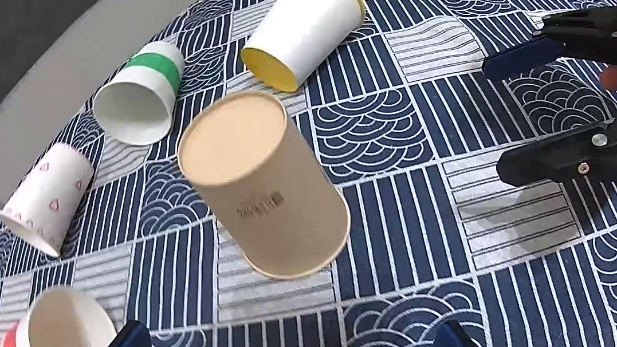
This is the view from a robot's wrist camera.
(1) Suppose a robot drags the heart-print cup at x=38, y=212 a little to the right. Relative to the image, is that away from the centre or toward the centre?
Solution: toward the centre
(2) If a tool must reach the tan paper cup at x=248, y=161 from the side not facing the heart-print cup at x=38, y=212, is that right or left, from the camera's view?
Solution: right
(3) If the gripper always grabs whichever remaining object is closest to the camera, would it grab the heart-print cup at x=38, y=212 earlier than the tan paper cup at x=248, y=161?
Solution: no
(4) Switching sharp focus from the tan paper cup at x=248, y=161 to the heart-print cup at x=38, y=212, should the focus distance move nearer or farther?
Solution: farther
